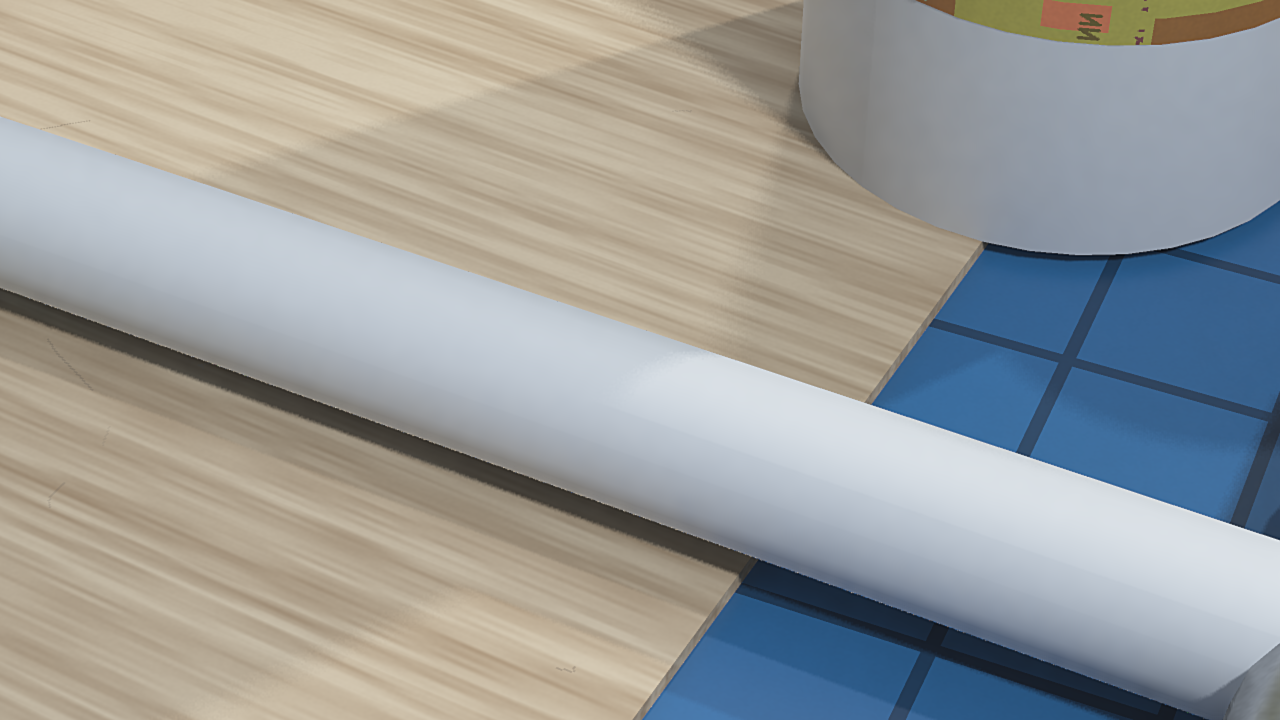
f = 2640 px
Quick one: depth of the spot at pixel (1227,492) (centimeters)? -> 38.1
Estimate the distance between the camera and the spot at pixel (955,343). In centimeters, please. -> 40.5
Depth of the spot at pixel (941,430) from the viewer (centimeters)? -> 35.2
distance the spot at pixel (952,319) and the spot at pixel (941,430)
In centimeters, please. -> 6.0
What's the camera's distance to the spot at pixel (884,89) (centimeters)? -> 41.4
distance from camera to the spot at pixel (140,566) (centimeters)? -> 36.4
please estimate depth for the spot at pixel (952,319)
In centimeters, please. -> 40.9
